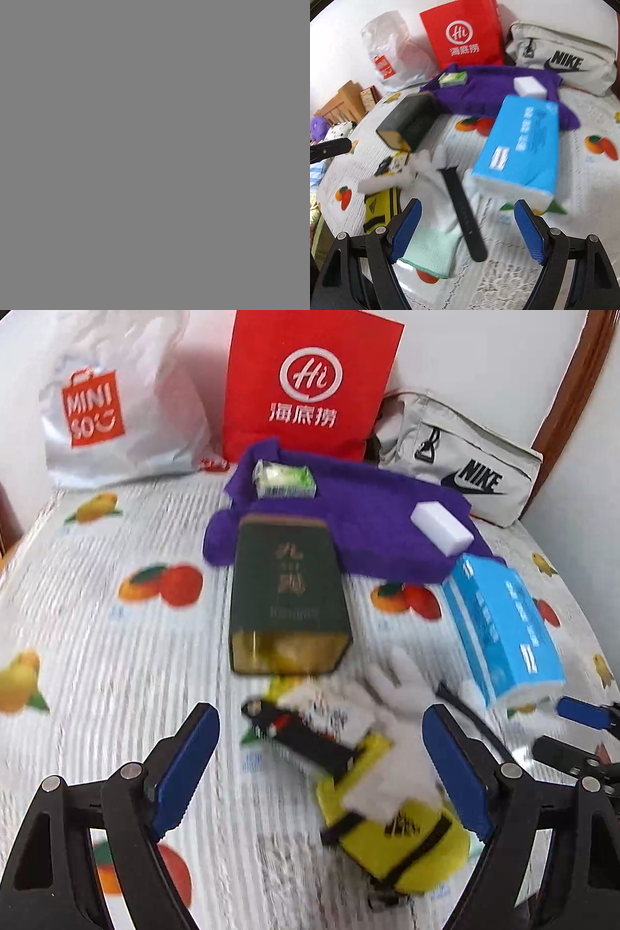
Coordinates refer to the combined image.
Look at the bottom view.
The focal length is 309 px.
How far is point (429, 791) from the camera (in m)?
0.148
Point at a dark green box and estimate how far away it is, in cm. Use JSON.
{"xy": [286, 592], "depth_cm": 20.2}
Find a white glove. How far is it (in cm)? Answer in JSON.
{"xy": [394, 728], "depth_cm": 19.5}
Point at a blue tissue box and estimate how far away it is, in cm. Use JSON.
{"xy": [501, 623], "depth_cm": 25.0}
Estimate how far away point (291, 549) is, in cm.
22.7
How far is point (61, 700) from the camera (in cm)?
17.3
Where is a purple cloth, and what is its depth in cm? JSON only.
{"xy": [366, 523], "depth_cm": 37.8}
